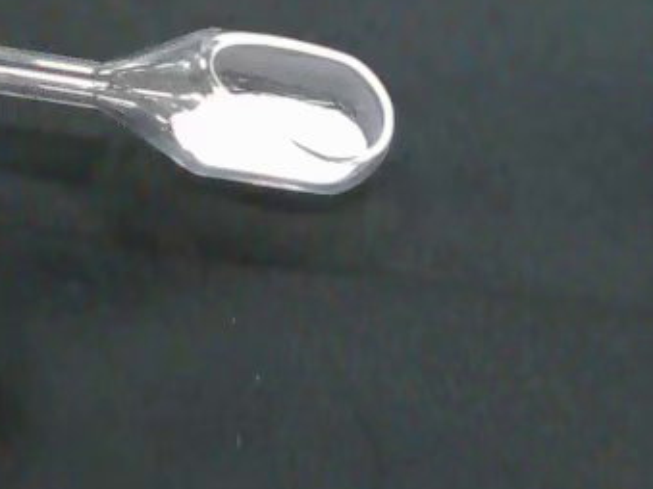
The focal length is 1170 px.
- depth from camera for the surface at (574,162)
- 30cm from the camera.
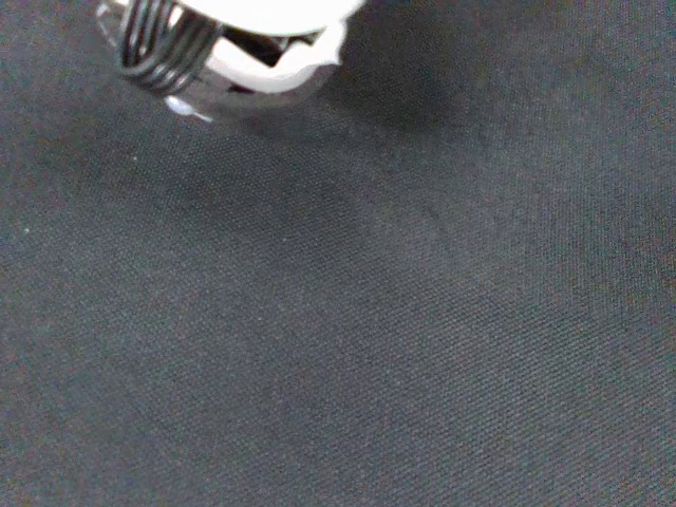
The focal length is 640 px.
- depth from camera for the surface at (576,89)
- 15cm from the camera.
